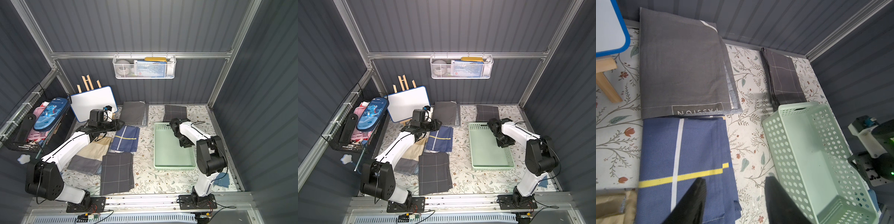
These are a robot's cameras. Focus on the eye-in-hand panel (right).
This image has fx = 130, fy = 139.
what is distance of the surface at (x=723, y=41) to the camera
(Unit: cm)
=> 43.2
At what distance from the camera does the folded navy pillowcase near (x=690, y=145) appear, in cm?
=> 24.4
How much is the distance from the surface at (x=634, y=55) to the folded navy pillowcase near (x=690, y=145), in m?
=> 0.226
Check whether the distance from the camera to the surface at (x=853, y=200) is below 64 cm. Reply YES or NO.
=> YES.
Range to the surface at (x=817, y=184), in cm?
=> 42.2
